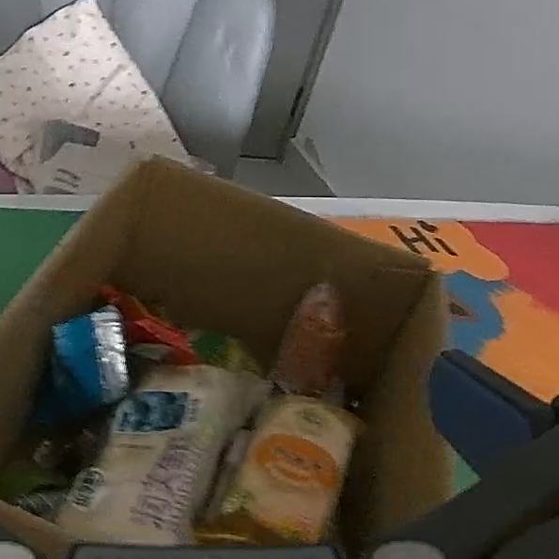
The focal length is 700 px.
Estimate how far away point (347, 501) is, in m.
0.297
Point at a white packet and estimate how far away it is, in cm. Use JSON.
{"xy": [155, 445], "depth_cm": 23.5}
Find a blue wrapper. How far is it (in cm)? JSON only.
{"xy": [89, 356], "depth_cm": 26.0}
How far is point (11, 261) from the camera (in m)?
0.400
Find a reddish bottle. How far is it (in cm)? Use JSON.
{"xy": [315, 333], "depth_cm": 31.2}
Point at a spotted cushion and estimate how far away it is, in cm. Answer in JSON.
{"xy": [70, 88], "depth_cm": 96.5}
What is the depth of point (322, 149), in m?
2.179
